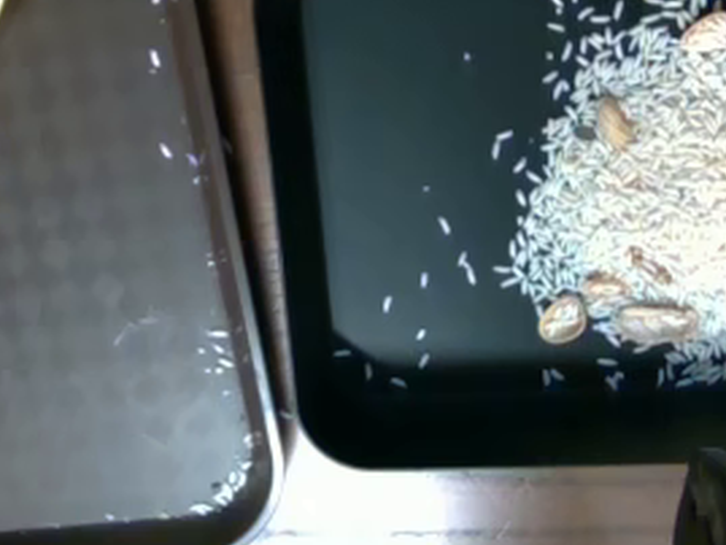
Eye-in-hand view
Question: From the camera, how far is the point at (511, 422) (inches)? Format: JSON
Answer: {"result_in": 13.5}

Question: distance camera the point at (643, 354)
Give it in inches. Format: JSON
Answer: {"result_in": 13.3}

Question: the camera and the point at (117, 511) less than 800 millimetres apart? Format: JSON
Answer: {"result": true}

